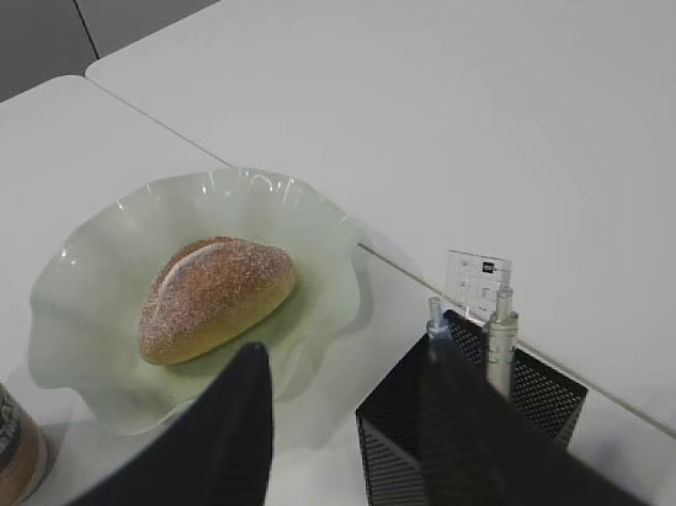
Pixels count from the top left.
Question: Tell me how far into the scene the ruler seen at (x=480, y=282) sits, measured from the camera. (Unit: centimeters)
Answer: 27.6 cm.

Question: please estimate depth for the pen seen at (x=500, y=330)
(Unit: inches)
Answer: 9.8 in.

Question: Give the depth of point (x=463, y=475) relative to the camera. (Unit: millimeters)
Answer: 88 mm.

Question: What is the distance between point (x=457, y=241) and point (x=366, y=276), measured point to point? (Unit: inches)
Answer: 3.1 in.

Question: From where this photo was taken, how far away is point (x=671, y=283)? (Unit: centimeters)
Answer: 42.7 cm.

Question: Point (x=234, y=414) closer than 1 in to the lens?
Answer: Nope.

